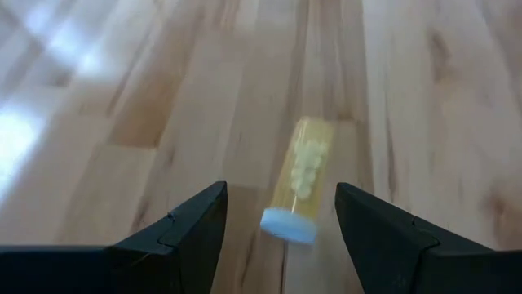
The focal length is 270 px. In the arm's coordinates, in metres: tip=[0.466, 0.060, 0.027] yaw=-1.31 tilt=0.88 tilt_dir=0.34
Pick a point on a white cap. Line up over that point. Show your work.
White cap: pixel (287, 224)
Going straight down, the gripper lands at: (287, 206)
Gap right in the picture: about -0.001 m
Gap up in the picture: about -0.008 m
Picture right, in the arm's axes = (cos(yaw), sin(yaw)) = (cos(-1.31), sin(-1.31)) = (0.258, -0.966)
Picture up, in the arm's axes = (-sin(yaw), cos(yaw)) = (0.966, 0.258)
Move = gap right * picture right + gap up * picture up = -0.001 * (0.258, -0.966) + (-0.008) * (0.966, 0.258) = (-0.008, -0.001) m
Goal = tip + move = (0.466, 0.060) + (-0.008, -0.001) = (0.458, 0.059) m
Length of the move = sqrt((-0.008)^2 + (-0.001)^2) = 0.008 m
Lined up before the move (within 0.02 m)? 0.008 < 0.02, so yes
